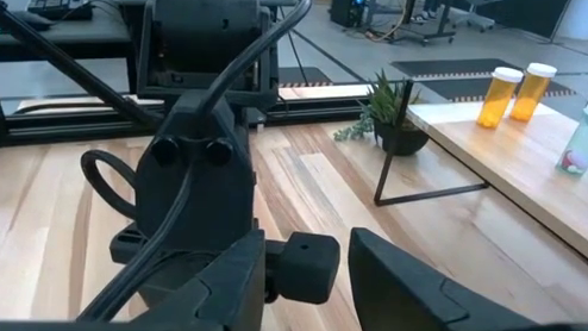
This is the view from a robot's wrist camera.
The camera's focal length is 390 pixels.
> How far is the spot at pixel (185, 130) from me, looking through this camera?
~17.7 cm
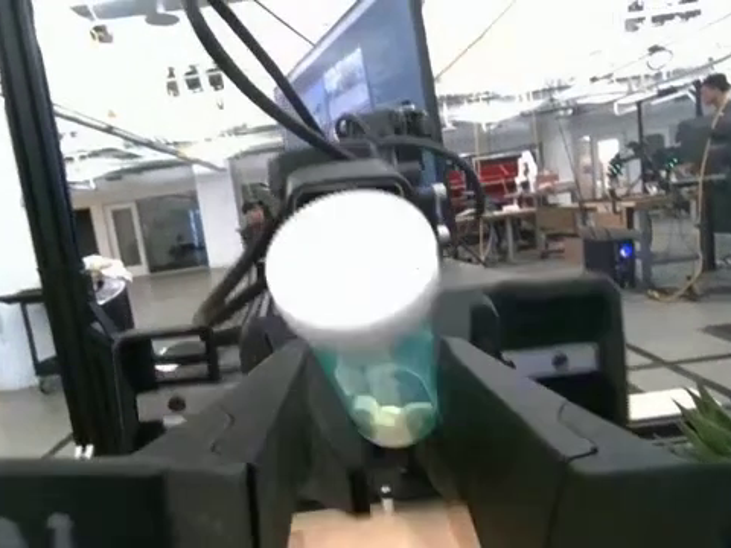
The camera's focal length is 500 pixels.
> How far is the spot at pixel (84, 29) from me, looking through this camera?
~409.4 cm
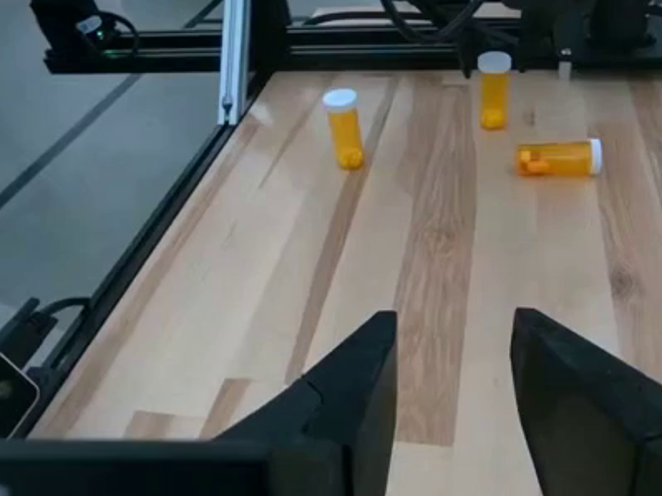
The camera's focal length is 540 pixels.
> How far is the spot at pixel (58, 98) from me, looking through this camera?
~256.7 cm
